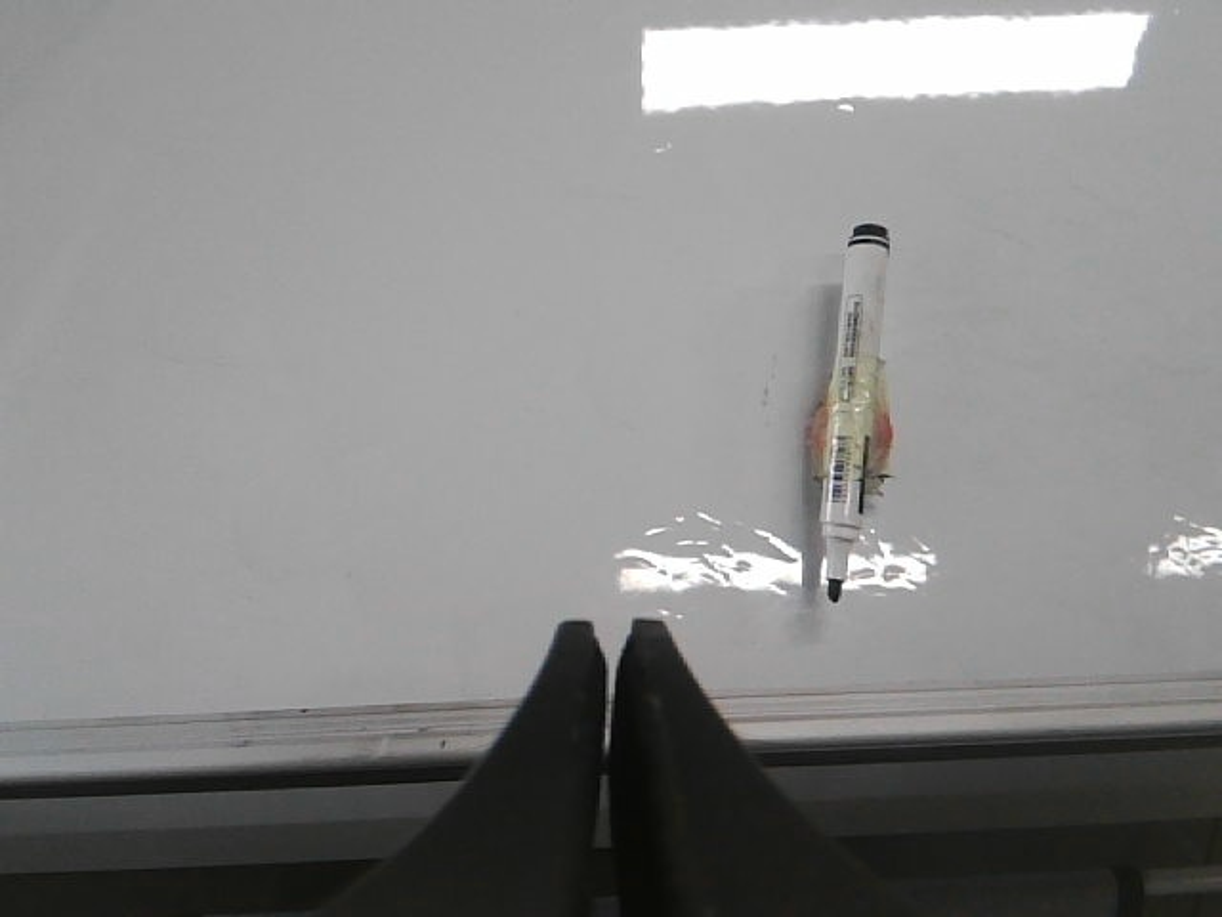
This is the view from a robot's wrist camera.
Operator: Tell me the actual length of the marker. Round it.
Robot: 14 centimeters.
Operator: Would the marker make it through a 3.9 centimeters-wide passage? Answer yes or no.
Robot: Yes.
Operator: Say the depth of the marker. Round it.
Robot: 34 centimeters.
